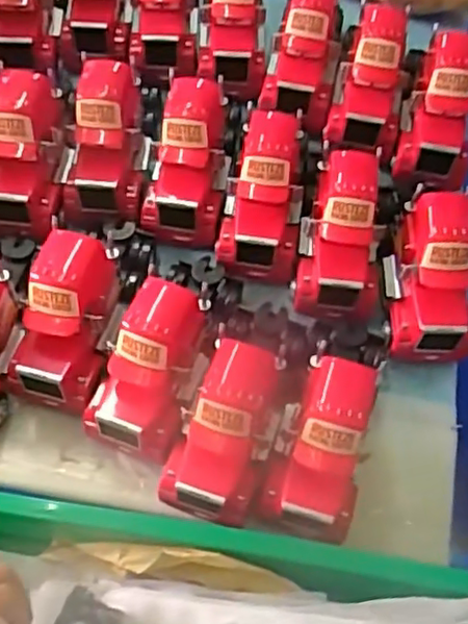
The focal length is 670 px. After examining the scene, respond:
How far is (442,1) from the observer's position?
2.781 feet

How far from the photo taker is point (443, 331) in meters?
0.58

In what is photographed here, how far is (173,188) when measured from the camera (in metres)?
0.66

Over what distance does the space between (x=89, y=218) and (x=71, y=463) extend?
0.811ft

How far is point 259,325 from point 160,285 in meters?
0.12

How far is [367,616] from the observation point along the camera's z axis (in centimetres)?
48.9

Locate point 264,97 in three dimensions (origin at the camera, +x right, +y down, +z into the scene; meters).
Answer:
(0.033, -0.231, 0.758)

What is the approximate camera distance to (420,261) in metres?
0.59

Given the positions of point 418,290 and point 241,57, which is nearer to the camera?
point 418,290

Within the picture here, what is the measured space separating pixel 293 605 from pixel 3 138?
48.1 cm

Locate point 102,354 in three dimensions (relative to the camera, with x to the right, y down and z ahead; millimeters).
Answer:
(-114, 37, 580)

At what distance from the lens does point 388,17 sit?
2.334ft

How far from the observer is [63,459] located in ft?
1.86

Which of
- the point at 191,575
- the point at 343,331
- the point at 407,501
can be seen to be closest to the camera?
the point at 191,575

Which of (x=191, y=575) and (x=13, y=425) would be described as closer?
(x=191, y=575)

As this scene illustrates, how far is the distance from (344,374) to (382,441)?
118 millimetres

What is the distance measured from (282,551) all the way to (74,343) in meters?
0.24

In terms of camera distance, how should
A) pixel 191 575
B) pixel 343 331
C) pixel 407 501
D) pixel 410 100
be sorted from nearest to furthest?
1. pixel 191 575
2. pixel 407 501
3. pixel 343 331
4. pixel 410 100

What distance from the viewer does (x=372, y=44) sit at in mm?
704

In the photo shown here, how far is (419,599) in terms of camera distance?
0.49 m

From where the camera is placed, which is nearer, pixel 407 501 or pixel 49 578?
pixel 49 578

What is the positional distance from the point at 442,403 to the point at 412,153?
0.27m

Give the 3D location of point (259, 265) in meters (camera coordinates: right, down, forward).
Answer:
(0.024, -0.044, 0.648)
